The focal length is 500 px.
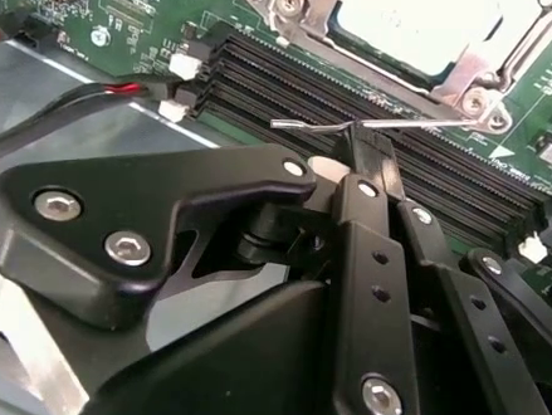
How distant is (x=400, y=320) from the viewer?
79 mm

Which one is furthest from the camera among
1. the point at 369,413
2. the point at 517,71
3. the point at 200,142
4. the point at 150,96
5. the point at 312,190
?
the point at 200,142

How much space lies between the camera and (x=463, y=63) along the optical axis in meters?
0.150

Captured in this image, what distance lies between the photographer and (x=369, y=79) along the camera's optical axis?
17.3 centimetres

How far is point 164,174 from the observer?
0.304 ft

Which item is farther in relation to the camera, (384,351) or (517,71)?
(517,71)

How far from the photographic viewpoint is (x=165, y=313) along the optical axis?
0.151 m

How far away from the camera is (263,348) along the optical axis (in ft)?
0.240

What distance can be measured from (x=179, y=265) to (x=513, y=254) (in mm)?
135

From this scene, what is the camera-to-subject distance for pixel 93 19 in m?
0.194

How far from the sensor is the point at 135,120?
0.664 feet

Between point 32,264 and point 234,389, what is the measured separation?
3.3cm

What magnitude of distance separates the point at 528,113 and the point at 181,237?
0.420ft

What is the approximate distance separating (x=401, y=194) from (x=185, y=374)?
0.279ft

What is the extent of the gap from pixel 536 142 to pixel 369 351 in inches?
5.19

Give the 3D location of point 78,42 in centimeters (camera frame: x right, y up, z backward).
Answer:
(-7.9, 6.6, -20.3)

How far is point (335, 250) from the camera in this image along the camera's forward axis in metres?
0.096

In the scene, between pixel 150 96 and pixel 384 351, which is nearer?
pixel 384 351

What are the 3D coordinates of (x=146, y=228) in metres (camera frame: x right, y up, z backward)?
(-0.020, -0.003, -0.080)

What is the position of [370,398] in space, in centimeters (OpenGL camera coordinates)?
(1.2, -2.4, -6.3)

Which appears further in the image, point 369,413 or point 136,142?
point 136,142

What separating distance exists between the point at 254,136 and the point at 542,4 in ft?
0.370

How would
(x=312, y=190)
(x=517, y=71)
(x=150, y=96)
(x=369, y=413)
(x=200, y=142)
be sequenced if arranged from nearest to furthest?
(x=369, y=413), (x=312, y=190), (x=517, y=71), (x=150, y=96), (x=200, y=142)
